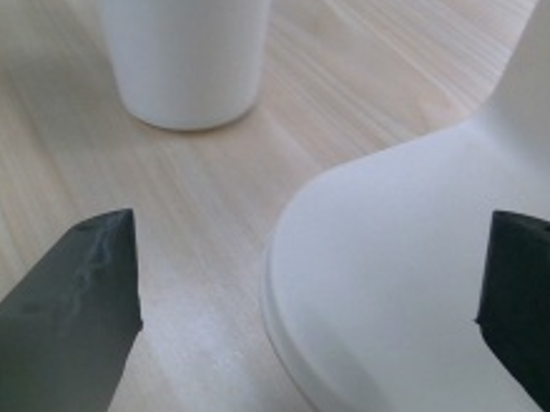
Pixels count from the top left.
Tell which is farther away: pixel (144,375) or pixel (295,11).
Pixel (295,11).
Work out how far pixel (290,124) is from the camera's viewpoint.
Approx. 21.7 cm.
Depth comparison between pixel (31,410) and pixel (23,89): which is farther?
Pixel (23,89).
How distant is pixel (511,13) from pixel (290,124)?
Approx. 15.3 cm.
